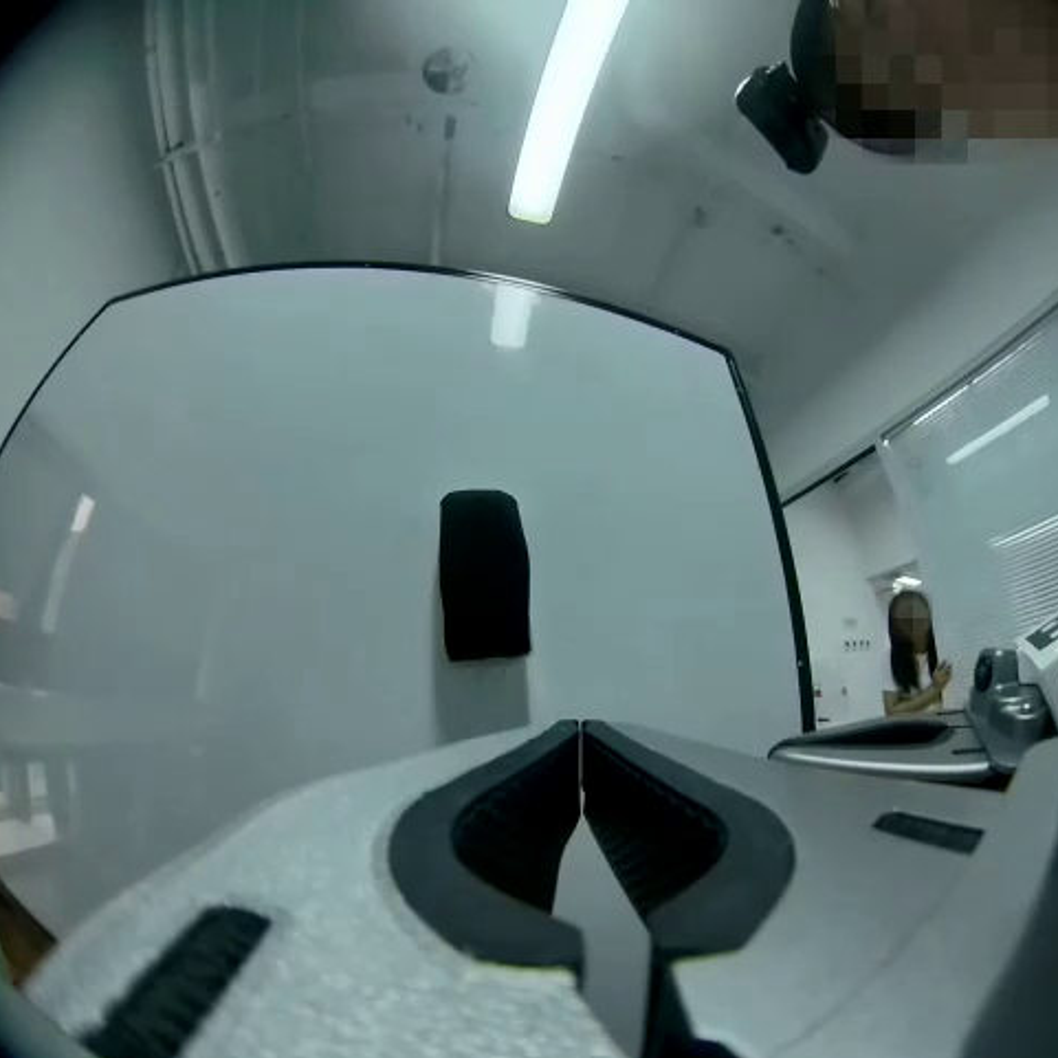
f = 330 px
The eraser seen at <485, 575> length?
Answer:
About 109 millimeters
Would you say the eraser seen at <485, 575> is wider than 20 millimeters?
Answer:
Yes
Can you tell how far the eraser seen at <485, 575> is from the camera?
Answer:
About 200 millimeters
